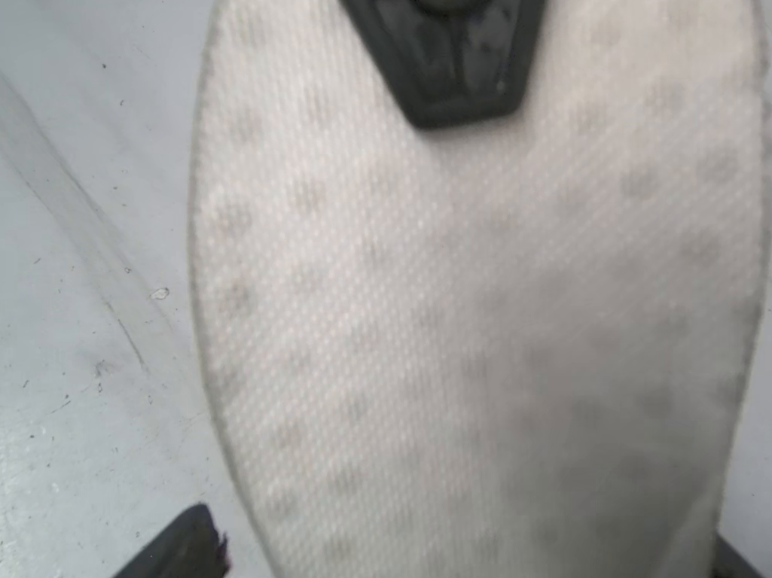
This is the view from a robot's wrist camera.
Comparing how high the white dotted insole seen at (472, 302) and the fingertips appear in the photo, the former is higher.
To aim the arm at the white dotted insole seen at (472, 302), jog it 0 inches right and 2 inches up.
